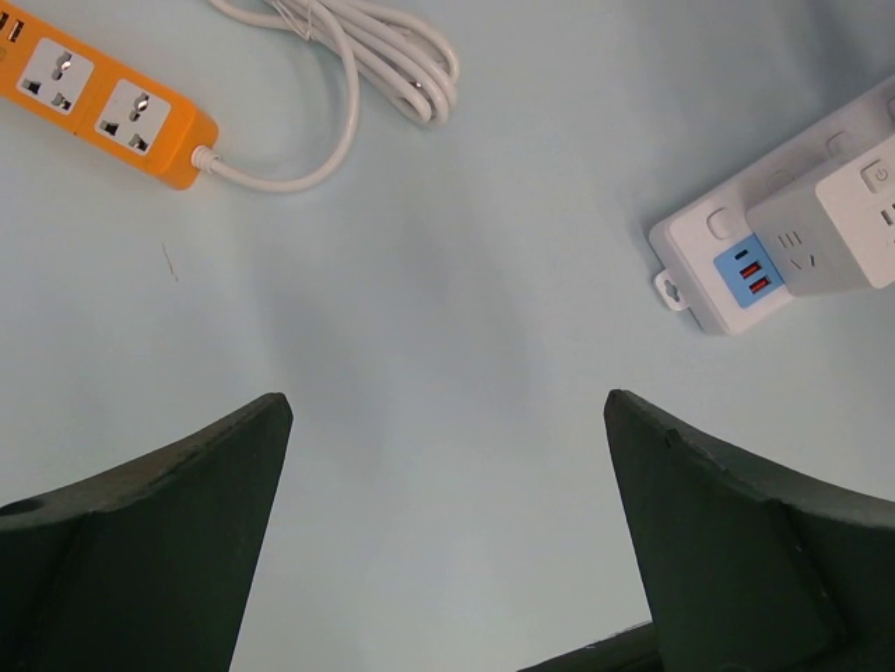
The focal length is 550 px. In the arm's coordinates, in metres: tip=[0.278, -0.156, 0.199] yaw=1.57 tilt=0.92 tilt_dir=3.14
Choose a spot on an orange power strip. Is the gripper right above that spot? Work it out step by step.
Orange power strip: pixel (53, 76)
Where the gripper would land: (443, 369)
Offset right in the image ≈ -0.220 m
Offset up in the image ≈ 0.167 m
Image right, in the arm's axes = (cos(yaw), sin(yaw)) = (cos(1.57), sin(1.57)) = (0.001, 1.000)
Image up, in the arm's axes = (-sin(yaw), cos(yaw)) = (-1.000, 0.001)
Move = offset right * image right + offset up * image up = -0.220 * (0.001, 1.000) + 0.167 * (-1.000, 0.001) = (-0.167, -0.220) m
New position = tip + move = (0.278, -0.156) + (-0.167, -0.220) = (0.111, -0.376) m
Length of the move = sqrt((-0.167)^2 + (-0.220)^2) = 0.276 m
Lined up (within 0.02 m)? 0.276 >= 0.02, so no
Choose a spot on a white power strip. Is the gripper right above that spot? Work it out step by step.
White power strip: pixel (694, 238)
Where the gripper would land: (443, 369)
Offset right in the image ≈ 0.146 m
Offset up in the image ≈ 0.075 m
Image right, in the arm's axes = (cos(yaw), sin(yaw)) = (cos(1.57), sin(1.57)) = (0.001, 1.000)
Image up, in the arm's axes = (-sin(yaw), cos(yaw)) = (-1.000, 0.001)
Move = offset right * image right + offset up * image up = 0.146 * (0.001, 1.000) + 0.075 * (-1.000, 0.001) = (-0.075, 0.146) m
New position = tip + move = (0.278, -0.156) + (-0.075, 0.146) = (0.203, -0.010) m
Length of the move = sqrt((-0.075)^2 + 0.146^2) = 0.164 m
Lined up (within 0.02 m)? 0.164 >= 0.02, so no
